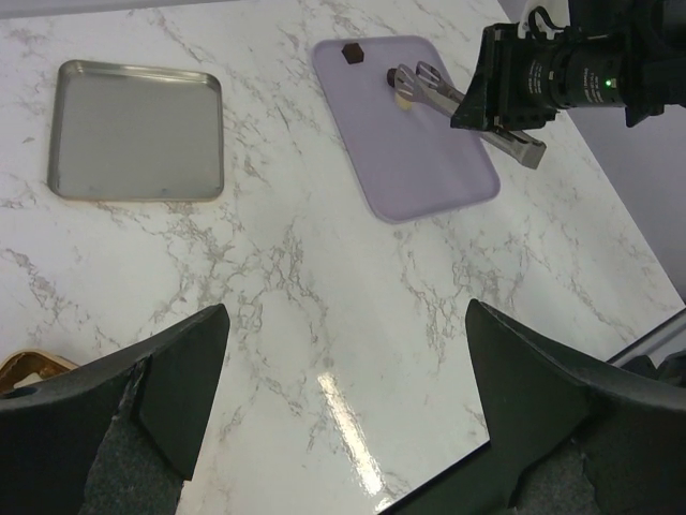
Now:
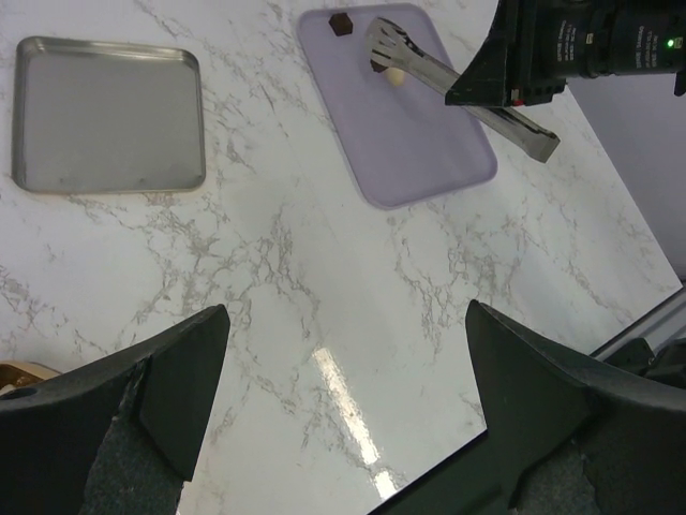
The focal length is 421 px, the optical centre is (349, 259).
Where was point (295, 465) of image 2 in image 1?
[300, 466]
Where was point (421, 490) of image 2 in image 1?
[425, 498]
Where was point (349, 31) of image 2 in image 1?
[361, 60]
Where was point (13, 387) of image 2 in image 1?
[36, 377]
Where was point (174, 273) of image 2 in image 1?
[190, 276]
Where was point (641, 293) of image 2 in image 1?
[644, 311]
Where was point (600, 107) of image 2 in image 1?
[600, 134]
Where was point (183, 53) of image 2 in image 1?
[207, 76]
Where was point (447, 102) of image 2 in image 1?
[452, 125]
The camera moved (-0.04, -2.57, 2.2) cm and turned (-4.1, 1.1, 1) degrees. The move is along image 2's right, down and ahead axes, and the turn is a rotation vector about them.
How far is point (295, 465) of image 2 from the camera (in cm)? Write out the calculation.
In image 1: (300, 466)
Lens distortion: small
Without the rotation = (300, 466) rotated by (4.1, -1.1, -1) degrees = (297, 431)
Shift in y = 431 − 465 = -34 px
Pixels from centre = 431 − 259 = 172 px
Depth = (focal length × move down − pixels from centre × move ahead) ÷ shift = (421 × (-2.57) − 172 × 2.2) ÷ (-34) = (-1081.97 − 378.4) ÷ (-34) = -1460.37 ÷ (-34) = 43.0 cm
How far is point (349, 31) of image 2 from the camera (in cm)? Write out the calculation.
In image 1: (361, 60)
Lens distortion: small
Without the rotation = (361, 60) rotated by (4.1, -1.1, -1) degrees = (349, 22)
Shift in y = 22 − 31 = -9 px, too small to triangulate
Estimated depth ≈ 59.5 cm
